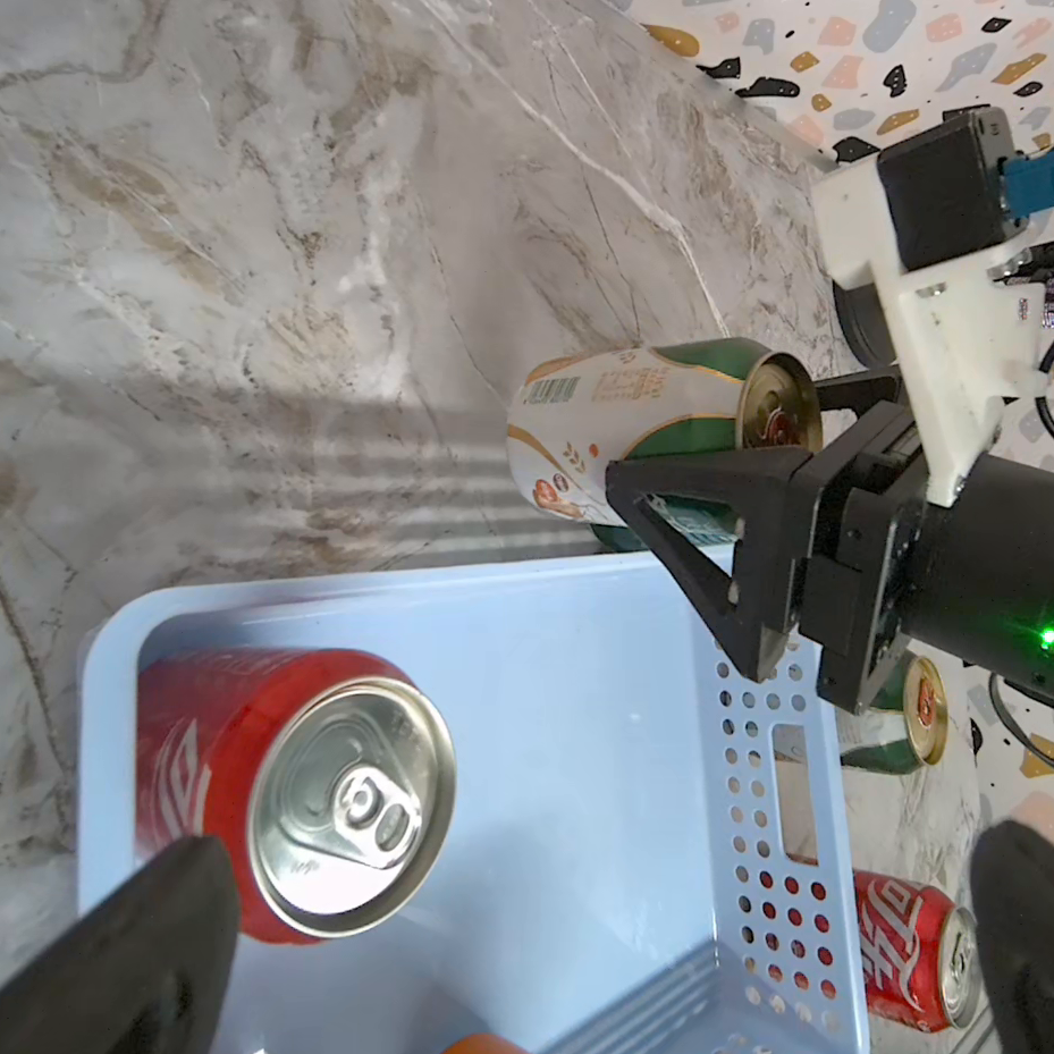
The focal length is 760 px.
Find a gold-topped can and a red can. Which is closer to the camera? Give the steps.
Gold-topped can: at (716, 394), depth ~ 24.2 cm
Red can: at (292, 749), depth ~ 17.6 cm
Depths: 17.6 < 24.2
Closer to the camera: red can
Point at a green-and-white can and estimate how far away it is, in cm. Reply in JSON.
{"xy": [897, 734], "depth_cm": 39.5}
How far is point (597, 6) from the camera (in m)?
0.49
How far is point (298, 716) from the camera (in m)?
0.18
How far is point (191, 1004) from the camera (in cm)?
8.4
